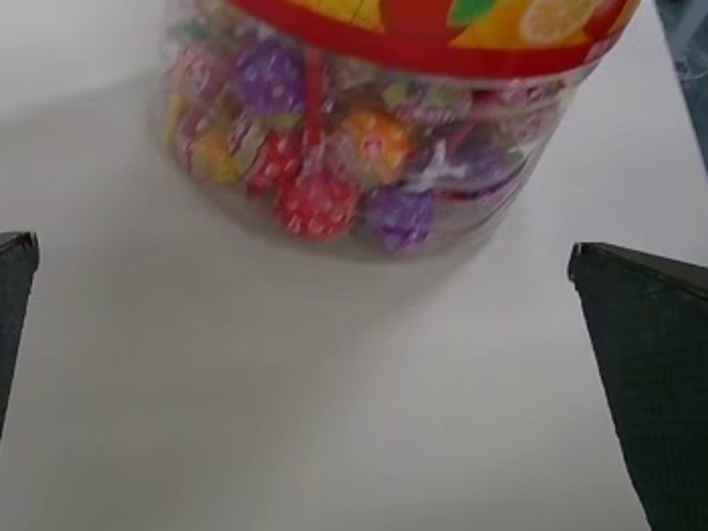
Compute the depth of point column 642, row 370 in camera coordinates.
9 cm.
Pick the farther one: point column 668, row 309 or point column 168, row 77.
Point column 168, row 77.
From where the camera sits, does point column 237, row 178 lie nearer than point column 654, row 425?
No.
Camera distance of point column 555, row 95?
21 cm.
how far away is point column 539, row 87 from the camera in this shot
20 cm.
